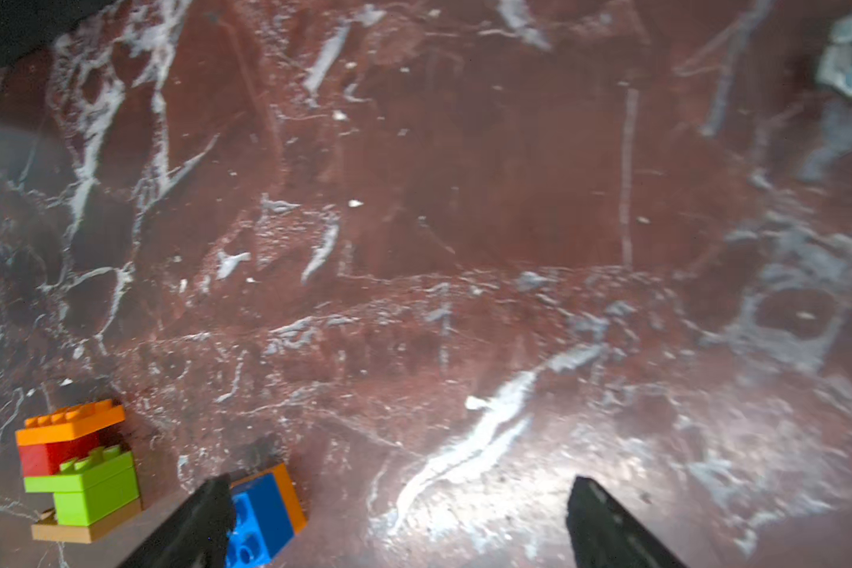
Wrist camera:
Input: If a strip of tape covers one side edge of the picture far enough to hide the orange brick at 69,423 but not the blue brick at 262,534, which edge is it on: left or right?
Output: Left
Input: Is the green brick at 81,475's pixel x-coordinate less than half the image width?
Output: Yes
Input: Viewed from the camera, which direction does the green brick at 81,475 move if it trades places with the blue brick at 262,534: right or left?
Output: Right
